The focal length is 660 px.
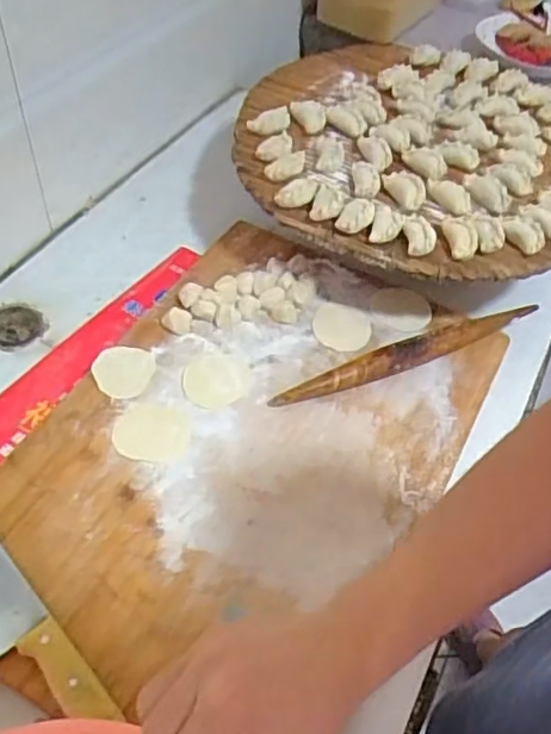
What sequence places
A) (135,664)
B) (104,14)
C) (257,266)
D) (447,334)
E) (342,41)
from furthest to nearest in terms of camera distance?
(342,41)
(104,14)
(257,266)
(447,334)
(135,664)

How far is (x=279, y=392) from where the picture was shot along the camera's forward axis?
692 millimetres

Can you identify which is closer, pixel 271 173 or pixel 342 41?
pixel 271 173

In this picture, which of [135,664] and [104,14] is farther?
[104,14]

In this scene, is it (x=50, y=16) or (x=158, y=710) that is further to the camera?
(x=50, y=16)

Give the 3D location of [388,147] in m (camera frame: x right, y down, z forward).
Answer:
(0.135, -0.263, 0.800)

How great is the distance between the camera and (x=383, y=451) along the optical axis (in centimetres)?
65.5

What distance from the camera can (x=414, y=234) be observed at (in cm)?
69.1

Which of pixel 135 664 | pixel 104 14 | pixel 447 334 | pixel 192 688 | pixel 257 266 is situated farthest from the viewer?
pixel 104 14

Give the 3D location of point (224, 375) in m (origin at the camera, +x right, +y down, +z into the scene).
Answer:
(-0.053, 0.010, 0.703)

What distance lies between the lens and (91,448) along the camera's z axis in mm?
633

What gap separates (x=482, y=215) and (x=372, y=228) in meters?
0.13

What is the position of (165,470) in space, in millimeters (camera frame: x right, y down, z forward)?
(-103, 97, 621)

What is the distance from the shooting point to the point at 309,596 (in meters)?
0.56

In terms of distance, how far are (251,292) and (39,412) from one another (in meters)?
0.26

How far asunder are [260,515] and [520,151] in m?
0.55

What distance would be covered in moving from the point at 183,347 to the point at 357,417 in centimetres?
20.5

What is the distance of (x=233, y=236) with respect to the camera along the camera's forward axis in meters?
0.85

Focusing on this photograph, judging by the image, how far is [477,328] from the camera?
0.75m

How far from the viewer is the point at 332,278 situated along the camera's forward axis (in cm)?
81.8

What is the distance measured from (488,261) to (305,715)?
1.723ft

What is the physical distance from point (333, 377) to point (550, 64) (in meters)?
0.77

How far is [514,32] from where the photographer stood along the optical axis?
1.14m
